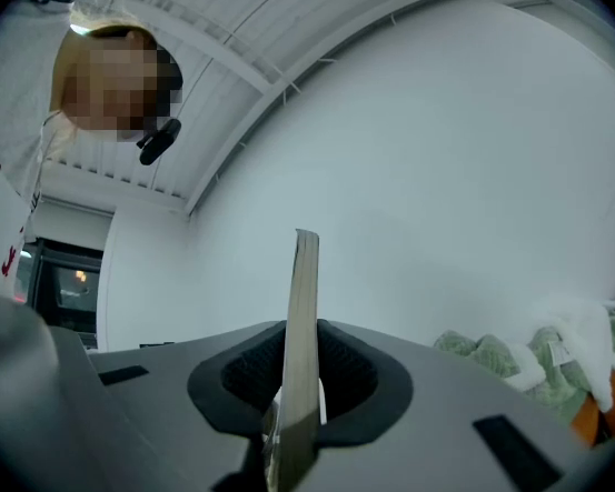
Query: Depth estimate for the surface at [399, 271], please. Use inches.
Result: 21.8in
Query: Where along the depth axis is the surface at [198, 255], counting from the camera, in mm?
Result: 1814mm
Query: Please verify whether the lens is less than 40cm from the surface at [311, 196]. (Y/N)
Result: N
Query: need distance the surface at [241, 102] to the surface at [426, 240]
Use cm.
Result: 186.7cm
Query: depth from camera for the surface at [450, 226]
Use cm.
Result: 46.2cm
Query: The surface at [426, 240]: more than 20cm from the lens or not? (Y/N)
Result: Y
